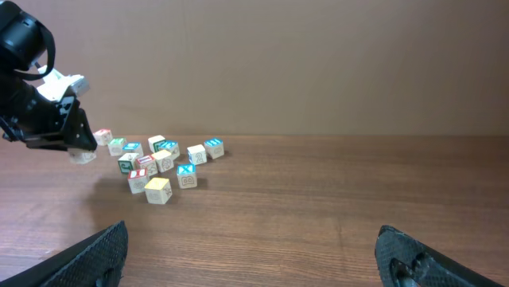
Question: Do the jaws appear to the left of the red-lettered cube at pixel (138, 178)?
Answer: no

Question: Does the yellow block at pixel (157, 182) have to shift right to be in line with the gripper, which stays put?
Answer: yes

